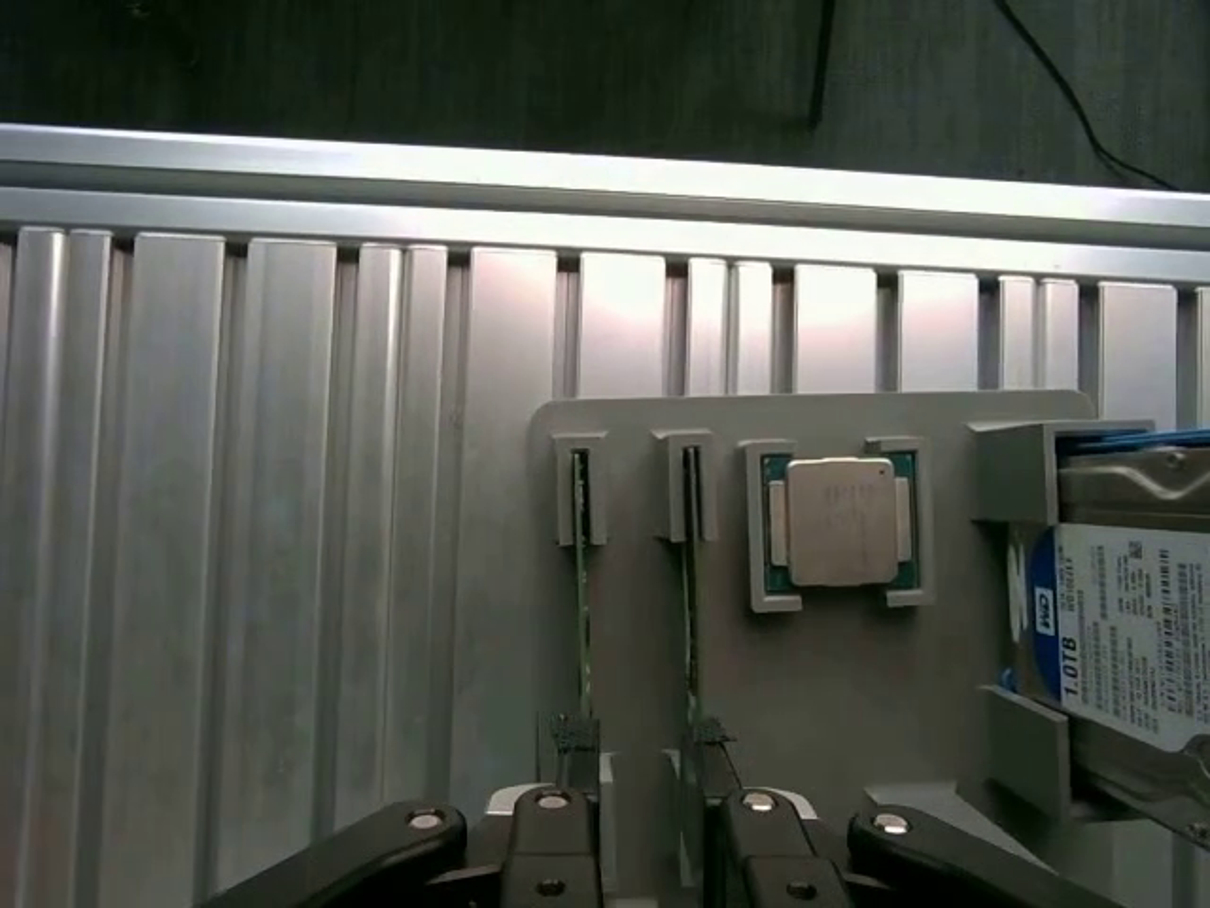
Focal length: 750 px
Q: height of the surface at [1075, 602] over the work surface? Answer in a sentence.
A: Relative to the work surface, the height of the surface at [1075, 602] is 5 cm.
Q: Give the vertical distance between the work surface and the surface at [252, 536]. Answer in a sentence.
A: Measured up from the work surface, the surface at [252, 536] is at 0 cm.
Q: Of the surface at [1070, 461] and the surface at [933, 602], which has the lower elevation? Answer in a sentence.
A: The one that's lower is the surface at [933, 602].
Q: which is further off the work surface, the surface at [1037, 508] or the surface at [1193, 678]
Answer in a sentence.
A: Of the surface at [1037, 508] and the surface at [1193, 678], the surface at [1193, 678] is higher.
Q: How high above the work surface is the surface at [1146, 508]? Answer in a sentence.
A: Relative to the work surface, the height of the surface at [1146, 508] is 8 cm.
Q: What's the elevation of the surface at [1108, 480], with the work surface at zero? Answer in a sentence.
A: The surface at [1108, 480] is 6 cm above the work surface.
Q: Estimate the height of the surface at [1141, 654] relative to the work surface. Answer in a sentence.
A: The surface at [1141, 654] is 7 cm above the work surface.
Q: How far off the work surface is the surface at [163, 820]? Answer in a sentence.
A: The surface at [163, 820] is 0 cm above the work surface.
